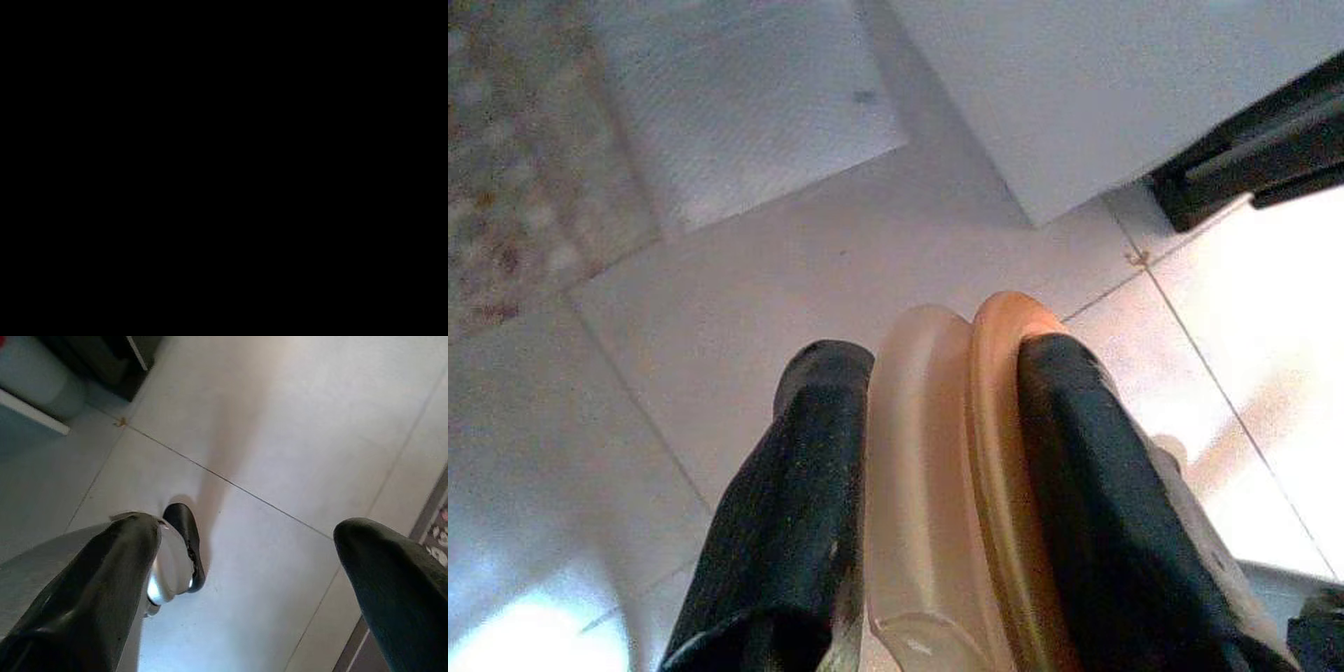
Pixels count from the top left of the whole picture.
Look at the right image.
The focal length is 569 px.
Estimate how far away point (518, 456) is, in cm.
62.5
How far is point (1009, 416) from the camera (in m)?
0.078
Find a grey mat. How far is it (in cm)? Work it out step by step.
Location: (743, 100)
Edge pixels: (625, 124), (866, 36)
Size in the image = √((866 − 625)² + (124 − 36)²) = 257 px
Real size ≈ 29.3 cm
Distance = focal length × real size ÷ size in the image = 569 × 29.3 ÷ 257 = 64.9 cm
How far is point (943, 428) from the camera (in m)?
0.076
